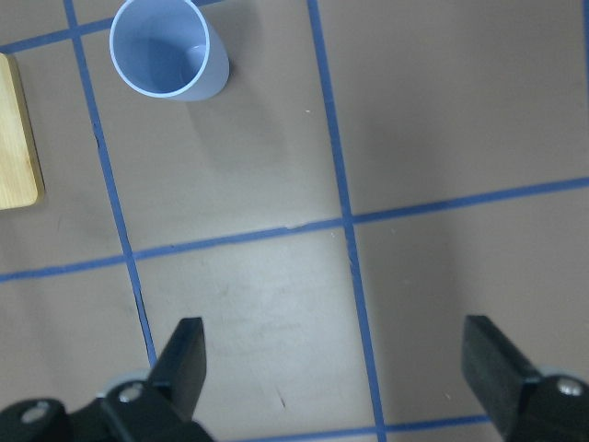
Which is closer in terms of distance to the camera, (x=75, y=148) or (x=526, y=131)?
(x=526, y=131)

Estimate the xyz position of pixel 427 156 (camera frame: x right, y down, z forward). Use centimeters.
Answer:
(12.0, -6.0, 41.3)

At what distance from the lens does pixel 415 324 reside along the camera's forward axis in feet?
1.451

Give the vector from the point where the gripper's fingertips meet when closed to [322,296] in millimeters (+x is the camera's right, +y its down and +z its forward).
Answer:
(10, 42, 287)

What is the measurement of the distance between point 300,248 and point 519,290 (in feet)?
0.726

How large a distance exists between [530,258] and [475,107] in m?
0.156

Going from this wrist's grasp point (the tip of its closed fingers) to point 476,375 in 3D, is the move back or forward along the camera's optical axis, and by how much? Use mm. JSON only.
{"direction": "back", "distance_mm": 27}

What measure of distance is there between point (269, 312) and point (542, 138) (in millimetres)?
316

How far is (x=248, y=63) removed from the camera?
0.414 meters

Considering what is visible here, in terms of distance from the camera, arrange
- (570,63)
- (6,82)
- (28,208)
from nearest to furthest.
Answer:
1. (570,63)
2. (6,82)
3. (28,208)

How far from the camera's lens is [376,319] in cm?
44.5

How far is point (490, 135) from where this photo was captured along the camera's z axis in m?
0.404

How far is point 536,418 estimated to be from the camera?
0.279 feet

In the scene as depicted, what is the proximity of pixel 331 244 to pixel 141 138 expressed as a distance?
0.221 meters

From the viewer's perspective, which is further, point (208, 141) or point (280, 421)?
point (280, 421)

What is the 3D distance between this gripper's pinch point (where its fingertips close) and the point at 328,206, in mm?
276

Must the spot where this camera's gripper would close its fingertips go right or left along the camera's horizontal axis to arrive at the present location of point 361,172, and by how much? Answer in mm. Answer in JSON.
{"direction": "right", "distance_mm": 46}

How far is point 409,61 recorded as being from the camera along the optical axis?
40.0 centimetres

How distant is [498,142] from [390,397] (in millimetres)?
282

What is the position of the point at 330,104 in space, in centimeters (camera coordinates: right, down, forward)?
(2.8, -11.0, 41.3)

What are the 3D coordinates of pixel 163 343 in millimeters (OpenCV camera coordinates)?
(-152, 137, 473)

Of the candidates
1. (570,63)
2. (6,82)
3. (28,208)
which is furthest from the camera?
(28,208)

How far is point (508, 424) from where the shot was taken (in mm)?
101

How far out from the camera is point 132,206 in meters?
0.450

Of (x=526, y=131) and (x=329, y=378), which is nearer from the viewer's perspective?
(x=526, y=131)

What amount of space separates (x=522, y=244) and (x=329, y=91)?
0.238m

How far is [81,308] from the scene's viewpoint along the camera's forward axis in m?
0.475
